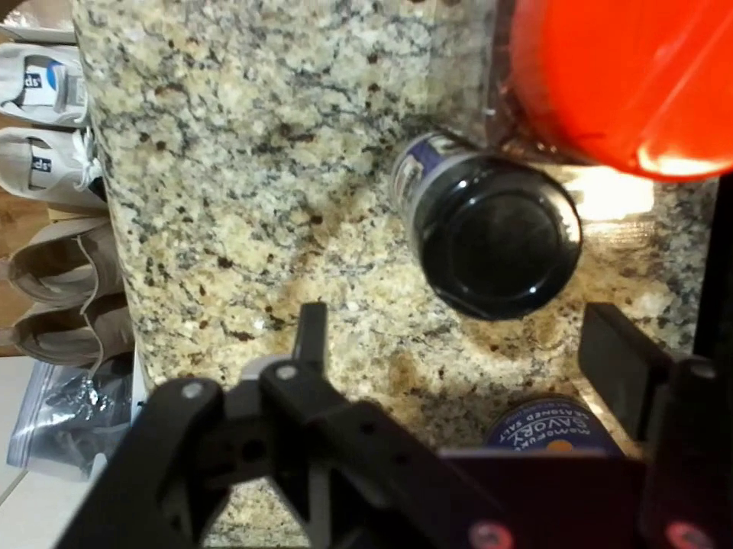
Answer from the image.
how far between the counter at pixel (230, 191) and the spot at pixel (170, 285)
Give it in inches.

approx 2.2 in

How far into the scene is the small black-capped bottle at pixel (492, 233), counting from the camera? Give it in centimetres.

Roughly 14.6 cm.

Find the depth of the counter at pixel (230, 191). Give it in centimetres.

I'd say 25.2 cm.

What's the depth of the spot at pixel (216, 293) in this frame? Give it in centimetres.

Somewhere near 26.8 cm.

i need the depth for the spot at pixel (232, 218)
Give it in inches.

10.1 in or so.

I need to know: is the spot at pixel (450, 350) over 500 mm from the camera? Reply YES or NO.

NO

